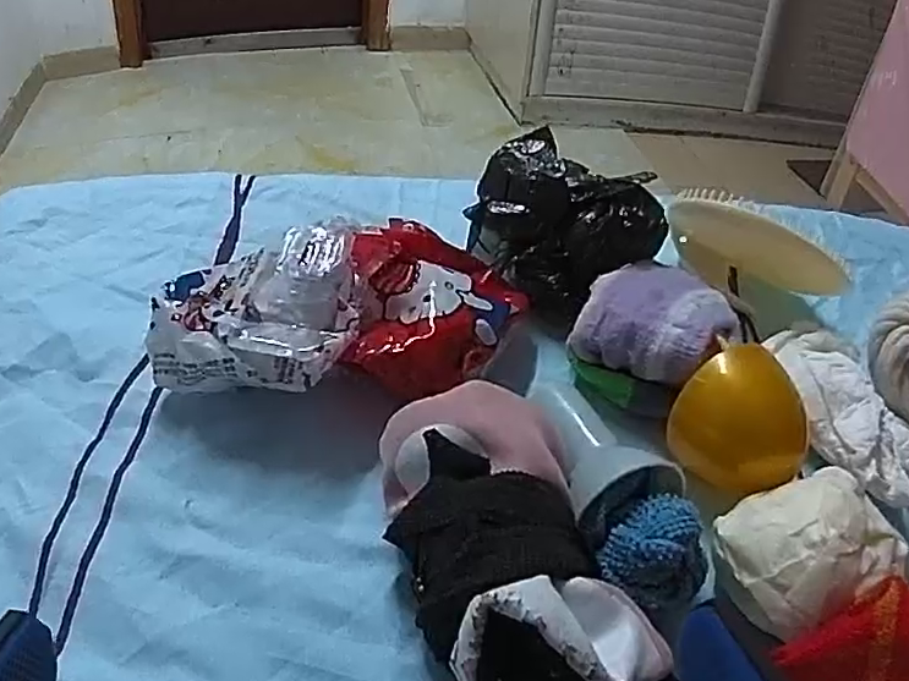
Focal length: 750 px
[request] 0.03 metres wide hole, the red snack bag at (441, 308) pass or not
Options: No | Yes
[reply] No
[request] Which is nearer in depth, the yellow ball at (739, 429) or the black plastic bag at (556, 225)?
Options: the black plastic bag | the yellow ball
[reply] the yellow ball
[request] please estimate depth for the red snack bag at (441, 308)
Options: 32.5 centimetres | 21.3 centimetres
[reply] 21.3 centimetres
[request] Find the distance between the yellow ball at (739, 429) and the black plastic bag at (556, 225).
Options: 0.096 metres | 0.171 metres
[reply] 0.096 metres
